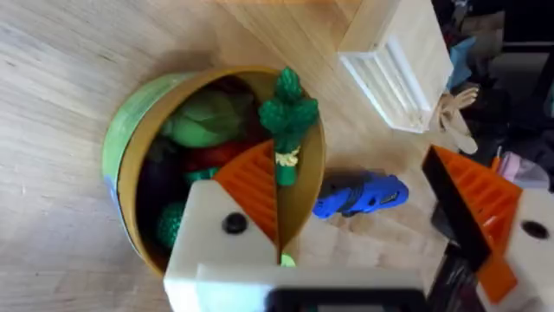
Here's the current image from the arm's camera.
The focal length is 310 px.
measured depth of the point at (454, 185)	0.143 m
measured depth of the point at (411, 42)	0.387 m
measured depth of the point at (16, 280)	0.203 m
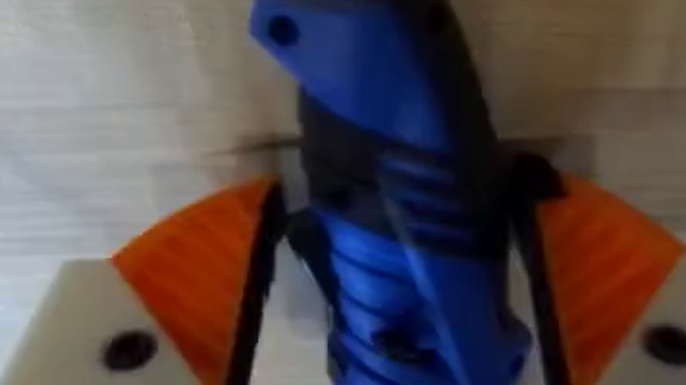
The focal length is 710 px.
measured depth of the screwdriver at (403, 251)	0.183 m
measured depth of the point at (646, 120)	0.198 m
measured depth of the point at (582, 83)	0.192 m
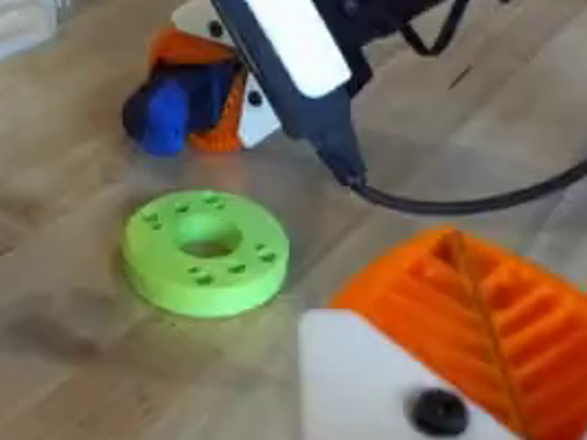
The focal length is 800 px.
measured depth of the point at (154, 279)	0.390 m
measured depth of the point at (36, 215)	0.449 m
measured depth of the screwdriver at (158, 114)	0.481 m
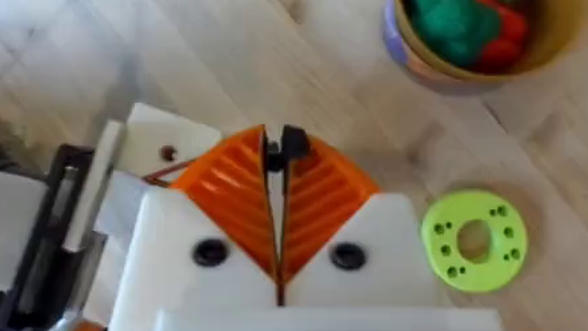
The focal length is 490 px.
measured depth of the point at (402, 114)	0.451 m
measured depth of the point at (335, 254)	0.143 m
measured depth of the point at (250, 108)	0.444 m
